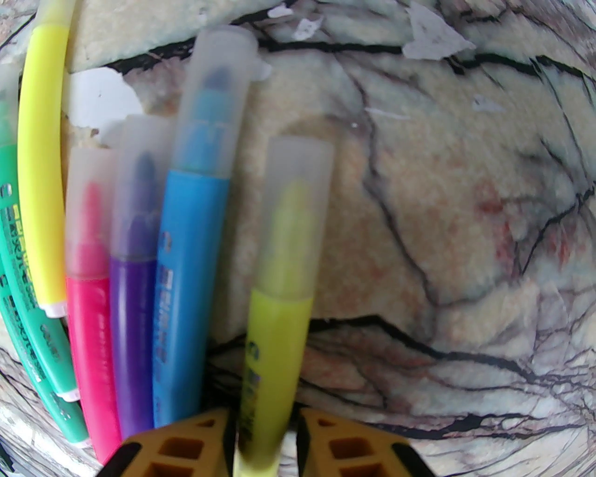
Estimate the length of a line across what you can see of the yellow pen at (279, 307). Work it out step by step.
Actual span ≈ 1.5 cm
Endpoints: (250, 304), (310, 311)
Span in pixels = √((310 − 250)² + (311 − 304)²) = 60 px
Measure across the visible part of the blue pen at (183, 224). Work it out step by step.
Actual span ≈ 1.4 cm
Endpoints: (161, 221), (221, 230)
Span in pixels = √((221 − 161)² + (230 − 221)²) = 61 px
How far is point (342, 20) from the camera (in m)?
0.065
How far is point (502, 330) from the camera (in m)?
0.078
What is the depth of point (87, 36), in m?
0.072
